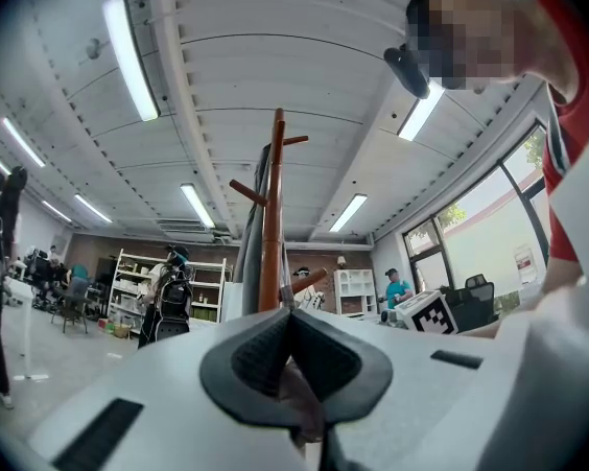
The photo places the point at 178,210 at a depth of two hundred ninety-four centimetres.
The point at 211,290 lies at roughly three hundred twenty-five centimetres from the camera.
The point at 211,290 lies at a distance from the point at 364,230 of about four hundred twelve centimetres.
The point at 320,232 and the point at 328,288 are one hundred forty-four centimetres apart.
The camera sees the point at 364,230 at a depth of four hundred three centimetres.
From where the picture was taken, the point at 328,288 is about three hundred eighty centimetres away.
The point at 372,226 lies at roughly three hundred eighty centimetres from the camera.
